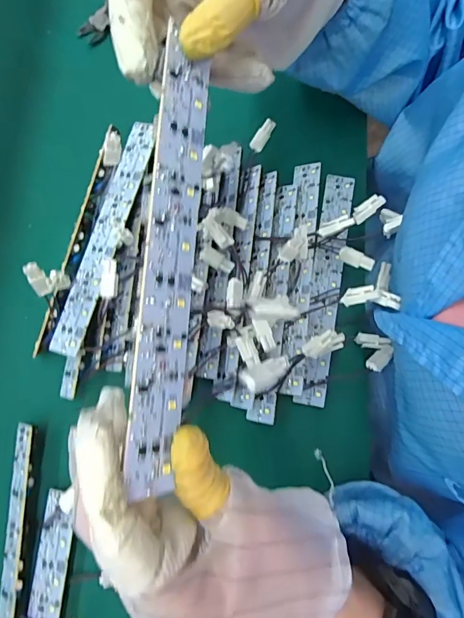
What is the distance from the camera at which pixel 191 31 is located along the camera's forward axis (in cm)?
15.9

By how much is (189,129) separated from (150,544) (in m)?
0.163

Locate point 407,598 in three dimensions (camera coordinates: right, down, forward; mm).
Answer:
(90, 146, 218)

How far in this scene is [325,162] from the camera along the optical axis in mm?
391

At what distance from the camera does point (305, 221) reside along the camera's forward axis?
336 millimetres

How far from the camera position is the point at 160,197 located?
16.0cm

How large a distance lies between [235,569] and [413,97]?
0.348 metres

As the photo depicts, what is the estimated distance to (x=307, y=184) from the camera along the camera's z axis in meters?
0.339

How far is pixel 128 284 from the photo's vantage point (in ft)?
1.064

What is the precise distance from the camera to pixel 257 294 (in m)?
0.310

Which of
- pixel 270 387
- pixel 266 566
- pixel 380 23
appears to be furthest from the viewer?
pixel 270 387

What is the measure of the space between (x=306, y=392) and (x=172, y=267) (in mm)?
195

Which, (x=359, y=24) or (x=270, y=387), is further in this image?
(x=270, y=387)

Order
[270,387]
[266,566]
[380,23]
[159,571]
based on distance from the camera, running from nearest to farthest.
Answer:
[159,571]
[266,566]
[380,23]
[270,387]

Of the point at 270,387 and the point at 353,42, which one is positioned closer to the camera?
the point at 353,42

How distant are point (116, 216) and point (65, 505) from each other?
0.212 m

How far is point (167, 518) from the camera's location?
0.173m

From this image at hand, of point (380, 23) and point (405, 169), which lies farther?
point (405, 169)

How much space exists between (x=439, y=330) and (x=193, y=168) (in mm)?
148

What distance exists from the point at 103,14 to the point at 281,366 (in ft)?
1.205

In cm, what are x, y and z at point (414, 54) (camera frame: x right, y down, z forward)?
(13.1, -18.4, 27.6)

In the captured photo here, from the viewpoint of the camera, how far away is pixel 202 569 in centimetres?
16.5

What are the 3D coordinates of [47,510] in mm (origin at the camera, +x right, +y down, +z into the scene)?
(-134, 145, 311)
